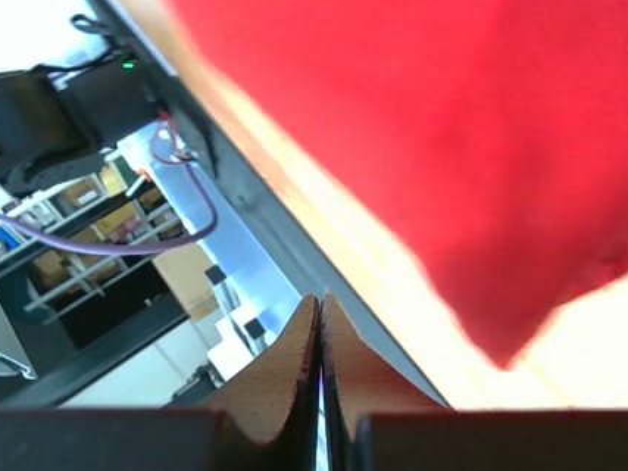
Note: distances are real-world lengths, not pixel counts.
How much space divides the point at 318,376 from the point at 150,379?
3.897 metres

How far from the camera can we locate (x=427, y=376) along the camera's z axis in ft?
1.101

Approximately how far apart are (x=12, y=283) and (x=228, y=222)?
4.037 m

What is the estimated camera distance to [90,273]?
13.906 feet

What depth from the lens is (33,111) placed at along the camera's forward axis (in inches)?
16.85

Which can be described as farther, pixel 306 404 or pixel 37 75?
pixel 37 75

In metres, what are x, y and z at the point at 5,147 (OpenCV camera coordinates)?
(-0.228, -0.065, 0.421)

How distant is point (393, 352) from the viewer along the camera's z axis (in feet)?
1.179

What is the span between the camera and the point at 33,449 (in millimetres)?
33

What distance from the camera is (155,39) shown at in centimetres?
42.6

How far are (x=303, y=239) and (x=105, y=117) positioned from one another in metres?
0.199

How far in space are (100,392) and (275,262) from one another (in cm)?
367.8

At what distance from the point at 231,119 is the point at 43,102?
0.547ft

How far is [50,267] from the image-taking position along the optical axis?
162.87 inches

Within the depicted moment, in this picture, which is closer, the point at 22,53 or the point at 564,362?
the point at 564,362

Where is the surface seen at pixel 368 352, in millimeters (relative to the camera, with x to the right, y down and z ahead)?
(10, 21, 102)

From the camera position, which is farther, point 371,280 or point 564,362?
point 371,280

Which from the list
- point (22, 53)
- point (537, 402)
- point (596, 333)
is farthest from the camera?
point (22, 53)

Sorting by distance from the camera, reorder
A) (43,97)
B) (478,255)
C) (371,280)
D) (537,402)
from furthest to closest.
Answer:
(43,97)
(371,280)
(537,402)
(478,255)

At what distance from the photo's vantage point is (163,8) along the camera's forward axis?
357 mm

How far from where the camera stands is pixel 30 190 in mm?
442

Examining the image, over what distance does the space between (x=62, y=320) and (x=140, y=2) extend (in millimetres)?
4223

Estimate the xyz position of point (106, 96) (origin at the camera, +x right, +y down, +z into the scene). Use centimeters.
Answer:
(-16.5, -11.1, 45.4)
